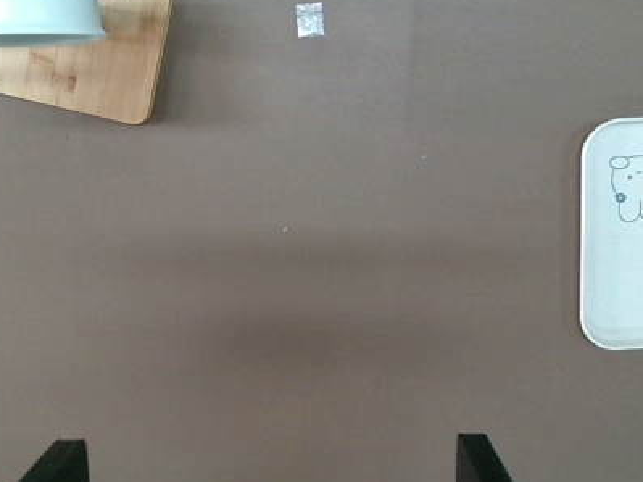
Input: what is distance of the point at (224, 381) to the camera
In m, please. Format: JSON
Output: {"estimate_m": 0.624}
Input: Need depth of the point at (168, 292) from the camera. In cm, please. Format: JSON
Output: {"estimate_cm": 60.8}
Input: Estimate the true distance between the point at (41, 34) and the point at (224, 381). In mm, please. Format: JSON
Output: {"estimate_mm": 402}
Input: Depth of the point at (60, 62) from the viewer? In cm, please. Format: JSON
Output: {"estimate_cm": 55.7}
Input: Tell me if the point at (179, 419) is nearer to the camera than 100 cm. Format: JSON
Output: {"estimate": true}
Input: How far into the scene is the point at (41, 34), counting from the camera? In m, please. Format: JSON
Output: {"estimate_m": 0.307}
